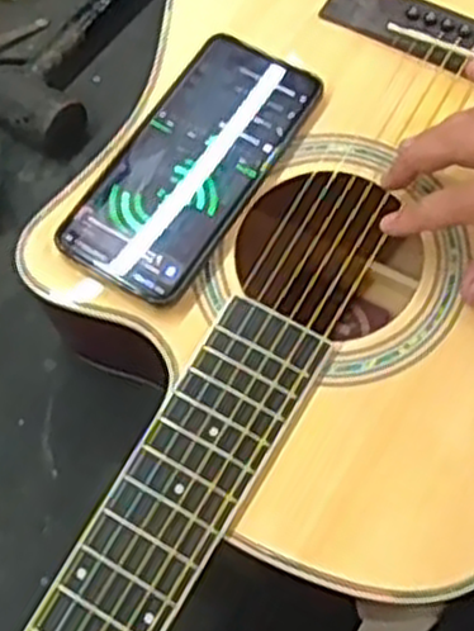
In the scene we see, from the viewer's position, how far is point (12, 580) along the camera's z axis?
545 millimetres

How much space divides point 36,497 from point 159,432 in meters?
0.144

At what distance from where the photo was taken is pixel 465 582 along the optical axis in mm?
432

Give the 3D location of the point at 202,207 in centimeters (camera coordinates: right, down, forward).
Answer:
(-1.9, -5.8, 49.7)

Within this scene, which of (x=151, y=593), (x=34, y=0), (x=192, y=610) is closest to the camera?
(x=151, y=593)

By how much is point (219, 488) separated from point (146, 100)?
229 mm

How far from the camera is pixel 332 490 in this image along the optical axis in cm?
44.3

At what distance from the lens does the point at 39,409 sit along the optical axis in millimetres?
583

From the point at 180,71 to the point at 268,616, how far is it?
1.017 feet

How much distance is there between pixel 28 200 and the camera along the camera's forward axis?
2.112 feet

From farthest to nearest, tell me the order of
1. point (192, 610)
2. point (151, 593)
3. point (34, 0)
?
point (34, 0)
point (192, 610)
point (151, 593)

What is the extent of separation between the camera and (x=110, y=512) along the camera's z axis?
1.444ft

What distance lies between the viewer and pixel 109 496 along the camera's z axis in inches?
17.56

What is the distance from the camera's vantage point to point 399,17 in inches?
20.91

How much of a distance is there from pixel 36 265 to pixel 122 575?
0.164 metres

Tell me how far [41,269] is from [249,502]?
0.162 m

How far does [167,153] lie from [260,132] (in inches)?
2.05

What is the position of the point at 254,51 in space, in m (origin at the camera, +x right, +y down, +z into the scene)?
(0.010, -0.153, 0.531)

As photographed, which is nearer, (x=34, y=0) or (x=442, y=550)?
(x=442, y=550)

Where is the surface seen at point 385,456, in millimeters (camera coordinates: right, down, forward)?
(69, 65, 446)

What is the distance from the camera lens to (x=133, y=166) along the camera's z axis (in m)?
0.504

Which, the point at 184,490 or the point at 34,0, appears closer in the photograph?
the point at 184,490
